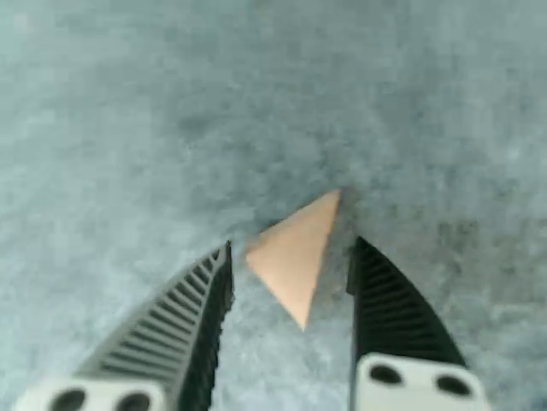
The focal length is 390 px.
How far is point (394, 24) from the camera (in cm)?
10.4
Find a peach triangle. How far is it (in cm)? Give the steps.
Pixel: (295, 258)
Edge pixels: (256, 242), (321, 259)
Size in pixels = √((321 − 256)² + (259 − 242)²) = 67 px
Real size ≈ 2.2 cm
Depth = focal length × real size / size in pixels = 390 × 2.2 / 67 = 12.8 cm
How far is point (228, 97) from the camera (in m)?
0.11
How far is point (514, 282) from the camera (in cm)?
13.1
